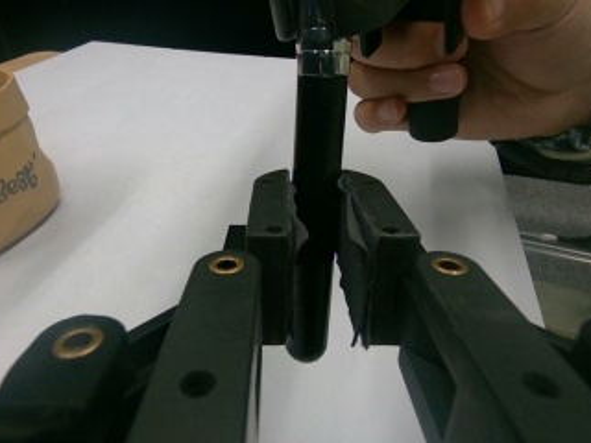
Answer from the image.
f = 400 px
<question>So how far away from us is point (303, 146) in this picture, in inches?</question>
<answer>Estimated at 3.6 in.</answer>
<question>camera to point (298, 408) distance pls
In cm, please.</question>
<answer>Approximately 15.0 cm.</answer>
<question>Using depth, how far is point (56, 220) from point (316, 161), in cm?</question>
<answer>Somewhere around 20.5 cm.</answer>
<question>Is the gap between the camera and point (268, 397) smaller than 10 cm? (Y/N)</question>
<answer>N.</answer>
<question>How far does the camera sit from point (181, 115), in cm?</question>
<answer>Estimated at 36.1 cm.</answer>
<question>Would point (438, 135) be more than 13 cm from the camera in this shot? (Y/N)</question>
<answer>Y.</answer>
